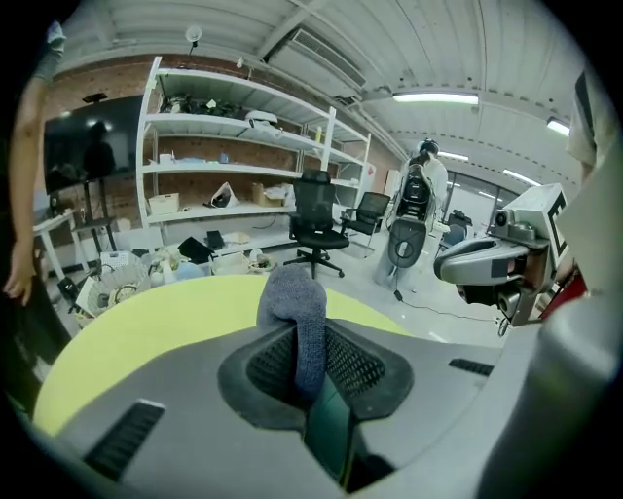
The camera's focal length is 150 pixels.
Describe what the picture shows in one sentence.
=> A wide-angle view from a gripper holding a fuzzy grey item over a yellow-green surface, in a cluttered workshop with white shelves, office chairs, a dark screen, robotic equipment and people at the edges.
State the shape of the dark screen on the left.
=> Flat and rectangular
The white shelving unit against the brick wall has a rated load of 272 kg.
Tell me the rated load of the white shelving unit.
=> The white shelving unit is rated for a load of 272 kg.
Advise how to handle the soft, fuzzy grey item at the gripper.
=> Grip it gently but securely, since it looks soft and may deform or slip.
Tell me how far into the scene the spot at pixel x=301, y=165 sits, measured from the camera. Measure in metres. Round it. Use a full sentence.
=> Seen from the camera, the spot at pixel x=301, y=165 lies at a depth of 2.4 meters.
Which has the lower depth value, the spot at pixel x=390, y=295 or the point at x=292, y=304? Use a full sentence.
=> In the comparison between the spot at pixel x=390, y=295 and the point at x=292, y=304, the closer to the camera is the point at x=292, y=304.
